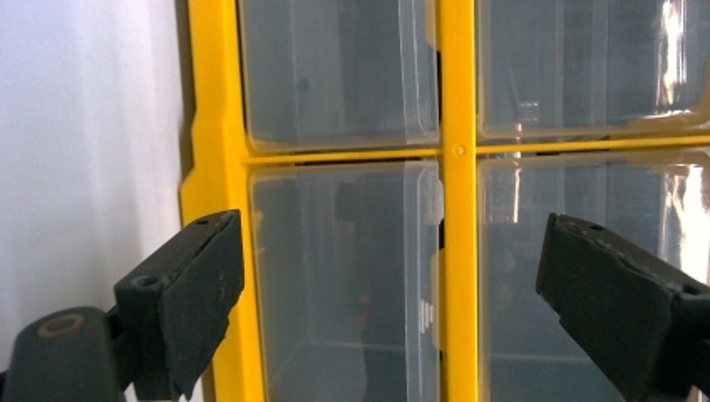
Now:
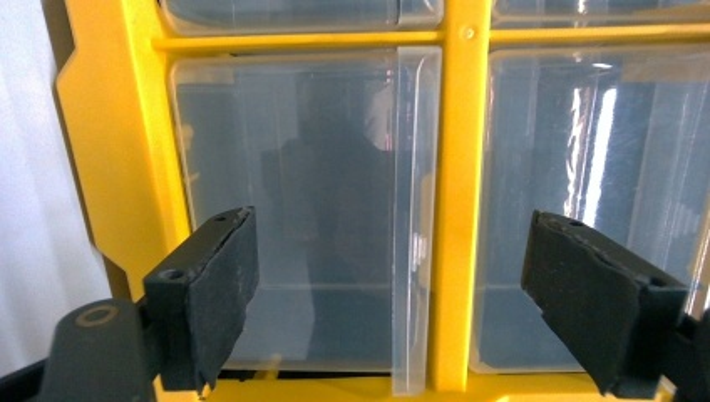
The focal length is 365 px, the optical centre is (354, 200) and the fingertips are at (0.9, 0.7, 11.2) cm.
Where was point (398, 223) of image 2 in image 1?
[408, 291]
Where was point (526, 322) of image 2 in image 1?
[532, 388]
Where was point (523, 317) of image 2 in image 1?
[531, 384]
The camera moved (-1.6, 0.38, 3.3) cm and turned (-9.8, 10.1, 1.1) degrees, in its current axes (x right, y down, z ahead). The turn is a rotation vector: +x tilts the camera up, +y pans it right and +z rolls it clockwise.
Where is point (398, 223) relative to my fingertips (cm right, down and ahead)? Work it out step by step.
Same point in image 1: (408, 291)
Lens distortion: small
With the camera's turn undone = (408, 291) rotated by (9.8, -10.1, -1.1) degrees = (344, 226)
Shift in x = 344 - 398 = -54 px
Pixels from centre = 344 - 354 = -10 px
Depth = (focal length * move right - pixels from centre * move ahead) / shift = (365 * (-1.6) - (-10) * 3.3) / (-54) = (-584 - (-33)) / (-54) = -551 / (-54) = 10.2 cm
Right of the camera = (x - centre x) * depth / focal length = (398 - 354) * 10.2 / 365 = 1.2 cm
Down from the camera = (y - centre y) * depth / focal length = (223 - 200) * 10.2 / 365 = 0.6 cm
From the fingertips = (right, down, depth) - fingertips = (1.2, 0.6, 10.2) - (0.9, 0.7, 11.2) = (0.3, -0.1, -1.0) cm
Between the fingers? yes
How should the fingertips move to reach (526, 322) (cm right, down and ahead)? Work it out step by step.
Same point in image 1: (532, 388)
Lens distortion: small
With the camera's turn undone = (532, 388) rotated by (9.8, -10.1, -1.1) degrees = (452, 303)
Shift in x = 452 - 526 = -74 px
Pixels from centre = 452 - 354 = 98 px
Depth = (focal length * move right - pixels from centre * move ahead) / shift = (365 * (-1.6) - 98 * 3.3) / (-74) = (-584 - 323.4) / (-74) = -907.4 / (-74) = 12.3 cm
Right of the camera = (x - centre x) * depth / focal length = (526 - 354) * 12.3 / 365 = 5.8 cm
Down from the camera = (y - centre y) * depth / focal length = (322 - 200) * 12.3 / 365 = 4.1 cm
From the fingertips = (right, down, depth) - fingertips = (5.8, 4.1, 12.3) - (0.9, 0.7, 11.2) = (4.9, 3.4, 1.1) cm
Between the fingers? no
